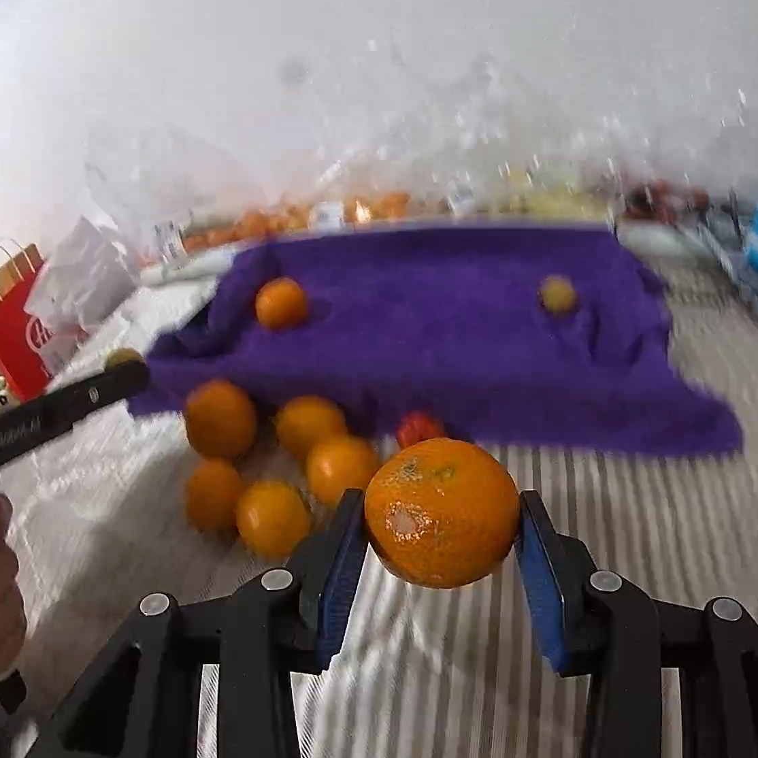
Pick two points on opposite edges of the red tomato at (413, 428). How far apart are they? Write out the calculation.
Physical size: about 2.2 cm
Edges: (394, 434), (439, 421)
Size in the image = sqrt((439 - 394)^2 + (434 - 421)^2) = 47 px
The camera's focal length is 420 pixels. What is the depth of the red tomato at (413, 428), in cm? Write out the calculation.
Distance from the camera = focal length * physical size / size in the image = 420 * 2.2 / 47 = 19.7 cm
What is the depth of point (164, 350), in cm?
26.0
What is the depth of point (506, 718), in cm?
11.2
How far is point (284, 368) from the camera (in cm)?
21.5
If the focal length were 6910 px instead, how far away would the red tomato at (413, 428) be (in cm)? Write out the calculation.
Distance from the camera = focal length * physical size / size in the image = 6910 * 2.2 / 47 = 323.4 cm
